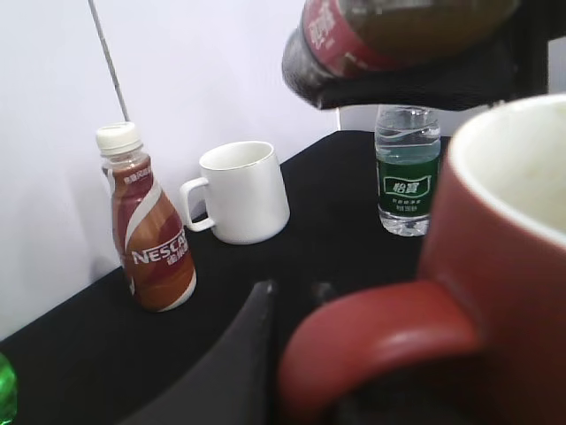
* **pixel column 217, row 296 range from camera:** 15.2 in
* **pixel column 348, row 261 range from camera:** 15.8 in
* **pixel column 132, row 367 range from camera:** 12.7 in
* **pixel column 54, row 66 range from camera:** 15.1 in
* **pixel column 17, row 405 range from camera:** 12.0 in
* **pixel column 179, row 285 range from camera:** 14.8 in
